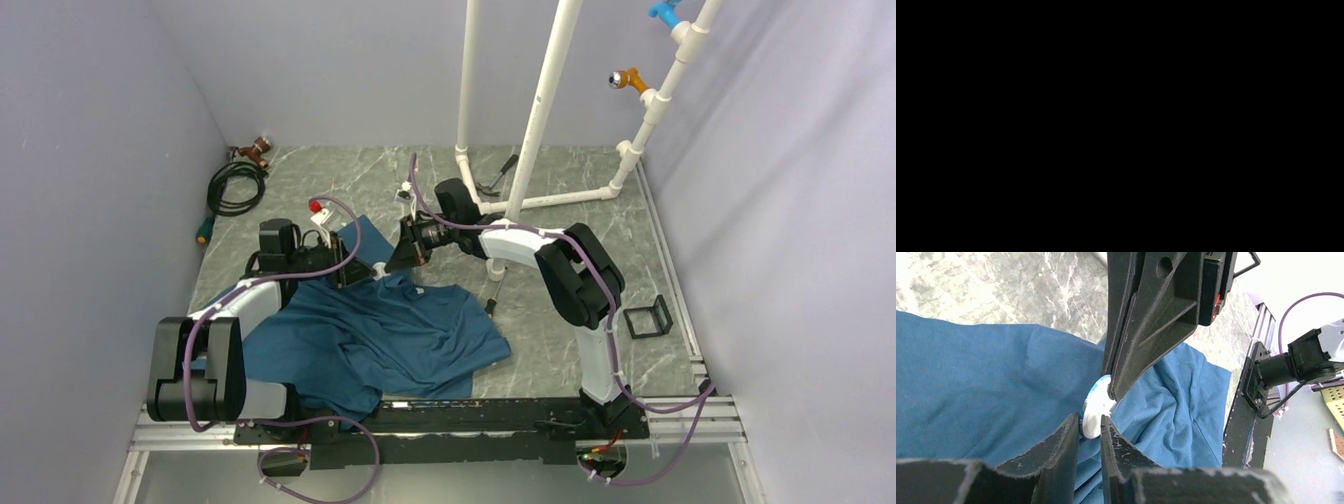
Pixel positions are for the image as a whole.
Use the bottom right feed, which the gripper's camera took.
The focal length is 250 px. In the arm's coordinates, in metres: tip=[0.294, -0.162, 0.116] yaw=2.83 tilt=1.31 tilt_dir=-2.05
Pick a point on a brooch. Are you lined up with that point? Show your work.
Brooch: at (1097, 412)
Where the gripper would land if it went straight down: (1090, 420)
Offset right in the image: about 0.002 m
Offset up in the image: about 0.004 m
Image right, in the arm's axes = (cos(yaw), sin(yaw)) = (cos(2.83), sin(2.83)) = (-0.952, 0.307)
Image up, in the arm's axes = (-sin(yaw), cos(yaw)) = (-0.307, -0.952)
Move = offset right * image right + offset up * image up = 0.002 * (-0.952, 0.307) + 0.004 * (-0.307, -0.952) = (-0.003, -0.003) m
Goal = tip + move = (0.294, -0.162) + (-0.003, -0.003) = (0.291, -0.165) m
Distance to move = sqrt((-0.003)^2 + (-0.003)^2) = 0.004 m
Lined up (within 0.02 m)? 0.004 < 0.02, so yes
